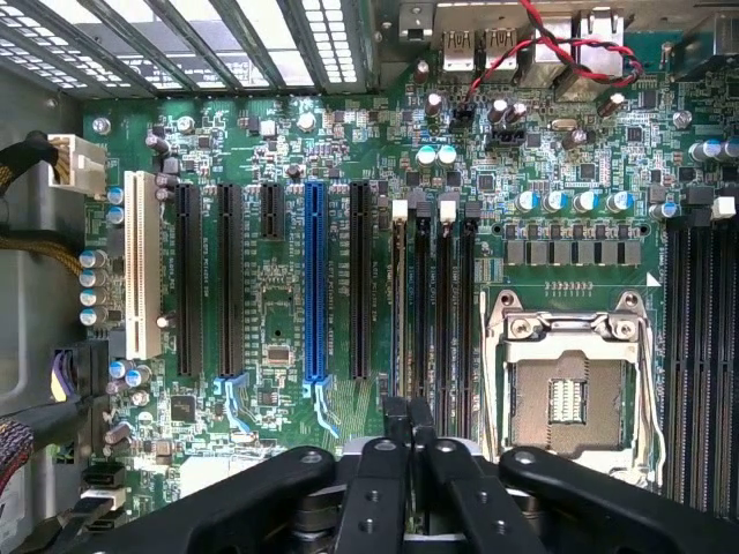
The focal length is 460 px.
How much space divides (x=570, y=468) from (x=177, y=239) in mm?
183

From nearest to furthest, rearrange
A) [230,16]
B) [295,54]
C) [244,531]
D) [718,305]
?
[244,531] → [230,16] → [295,54] → [718,305]

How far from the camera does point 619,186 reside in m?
0.205

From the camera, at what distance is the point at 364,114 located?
0.211m

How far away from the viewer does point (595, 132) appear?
0.671 feet

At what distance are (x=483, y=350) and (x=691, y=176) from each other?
123mm

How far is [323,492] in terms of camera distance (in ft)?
0.324

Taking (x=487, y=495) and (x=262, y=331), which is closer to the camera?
(x=487, y=495)

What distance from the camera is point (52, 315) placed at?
0.677 feet

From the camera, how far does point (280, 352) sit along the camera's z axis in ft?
0.709

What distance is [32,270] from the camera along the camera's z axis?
0.197m

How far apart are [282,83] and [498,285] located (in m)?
0.134

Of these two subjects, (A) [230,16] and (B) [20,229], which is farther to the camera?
(B) [20,229]

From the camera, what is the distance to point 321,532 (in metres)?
0.098

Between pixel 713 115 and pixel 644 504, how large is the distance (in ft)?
0.645

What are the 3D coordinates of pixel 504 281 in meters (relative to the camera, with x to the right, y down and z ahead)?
(0.062, -0.001, 0.209)

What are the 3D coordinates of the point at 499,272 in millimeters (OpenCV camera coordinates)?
(60, -4, 209)

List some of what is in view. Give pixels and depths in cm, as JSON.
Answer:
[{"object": "motherboard", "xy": [289, 299], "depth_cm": 21.5}]
